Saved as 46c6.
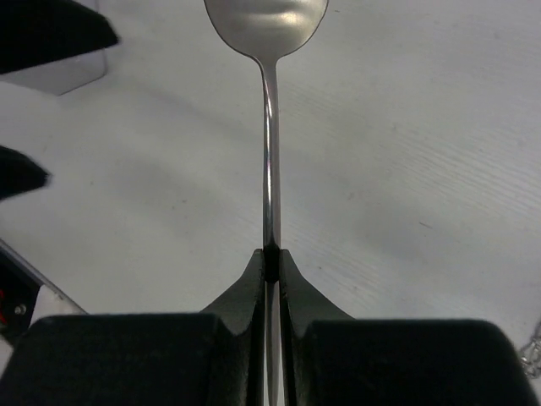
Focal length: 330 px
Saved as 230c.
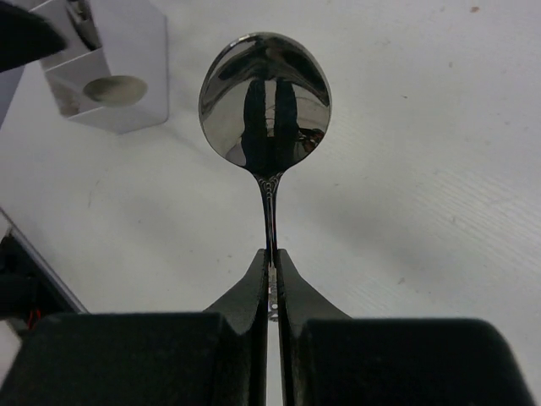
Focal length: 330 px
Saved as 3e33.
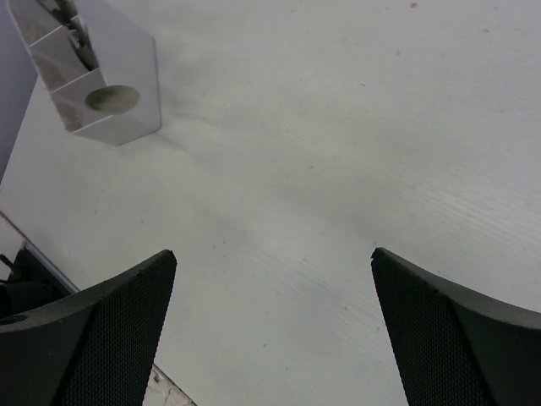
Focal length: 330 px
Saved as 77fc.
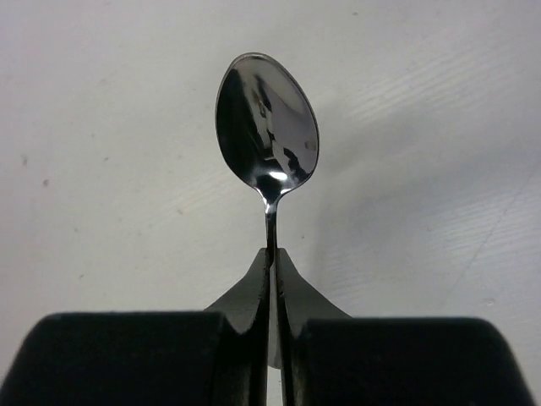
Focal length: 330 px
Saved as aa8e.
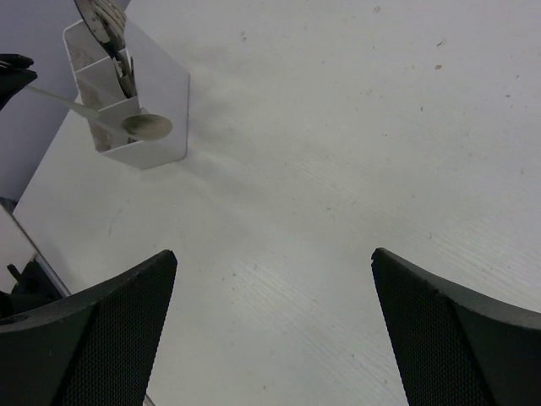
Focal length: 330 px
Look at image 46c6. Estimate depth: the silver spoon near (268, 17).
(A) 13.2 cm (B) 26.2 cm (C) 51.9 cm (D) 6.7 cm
A
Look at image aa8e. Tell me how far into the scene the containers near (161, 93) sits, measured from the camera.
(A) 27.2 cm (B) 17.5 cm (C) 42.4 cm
C
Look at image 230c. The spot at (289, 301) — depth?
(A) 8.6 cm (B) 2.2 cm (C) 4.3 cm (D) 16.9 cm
A
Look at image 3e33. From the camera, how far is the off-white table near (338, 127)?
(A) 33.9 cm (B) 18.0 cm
A
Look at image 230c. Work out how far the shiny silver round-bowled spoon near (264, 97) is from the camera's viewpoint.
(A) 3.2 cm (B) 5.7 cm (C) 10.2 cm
C
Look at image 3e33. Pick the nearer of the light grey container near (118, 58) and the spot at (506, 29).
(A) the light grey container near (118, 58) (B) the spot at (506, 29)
B
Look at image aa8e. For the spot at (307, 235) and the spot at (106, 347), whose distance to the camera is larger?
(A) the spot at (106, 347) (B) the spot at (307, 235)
B
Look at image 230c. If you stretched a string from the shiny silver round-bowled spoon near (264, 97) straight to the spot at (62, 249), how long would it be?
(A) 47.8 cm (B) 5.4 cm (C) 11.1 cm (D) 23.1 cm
A
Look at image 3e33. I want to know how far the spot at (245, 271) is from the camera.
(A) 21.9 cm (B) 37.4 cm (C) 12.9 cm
B
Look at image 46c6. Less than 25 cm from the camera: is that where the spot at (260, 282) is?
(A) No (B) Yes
B
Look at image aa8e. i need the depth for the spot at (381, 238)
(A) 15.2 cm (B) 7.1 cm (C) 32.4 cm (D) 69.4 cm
C
